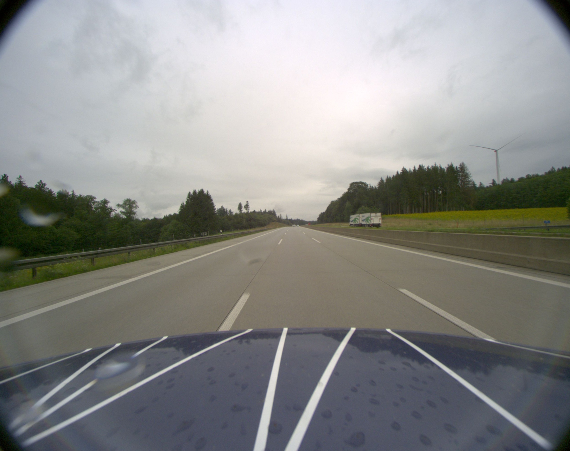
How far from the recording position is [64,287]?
20.4ft

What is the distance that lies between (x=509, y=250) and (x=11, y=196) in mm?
107756

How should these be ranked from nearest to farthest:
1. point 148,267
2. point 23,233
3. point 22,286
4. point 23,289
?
1. point 23,289
2. point 22,286
3. point 148,267
4. point 23,233

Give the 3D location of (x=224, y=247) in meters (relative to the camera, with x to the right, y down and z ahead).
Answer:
(-5.04, 1.65, 16.43)

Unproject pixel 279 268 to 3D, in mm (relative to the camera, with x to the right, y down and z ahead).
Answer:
(-253, 1597, 7807)

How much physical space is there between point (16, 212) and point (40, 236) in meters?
14.6

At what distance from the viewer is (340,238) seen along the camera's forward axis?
21.6m

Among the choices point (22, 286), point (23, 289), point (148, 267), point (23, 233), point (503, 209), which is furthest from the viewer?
point (503, 209)

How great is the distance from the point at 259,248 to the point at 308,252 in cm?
449

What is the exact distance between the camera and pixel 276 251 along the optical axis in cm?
1306

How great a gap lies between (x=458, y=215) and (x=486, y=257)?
80.1 metres

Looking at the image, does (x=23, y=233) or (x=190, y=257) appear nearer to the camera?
(x=190, y=257)

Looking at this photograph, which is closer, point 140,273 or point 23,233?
point 140,273

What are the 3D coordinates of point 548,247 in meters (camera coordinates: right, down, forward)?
(7.61, 0.58, 5.81)

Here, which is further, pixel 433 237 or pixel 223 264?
pixel 433 237

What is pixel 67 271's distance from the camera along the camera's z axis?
7738mm

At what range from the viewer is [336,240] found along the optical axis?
1879 cm

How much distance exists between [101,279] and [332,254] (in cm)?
966

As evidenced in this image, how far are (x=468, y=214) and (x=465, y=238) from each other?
77945mm

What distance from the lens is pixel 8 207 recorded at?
6063 centimetres

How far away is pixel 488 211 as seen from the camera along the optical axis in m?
73.2

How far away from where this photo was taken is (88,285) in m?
6.41

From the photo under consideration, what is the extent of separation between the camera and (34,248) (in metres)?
77.1
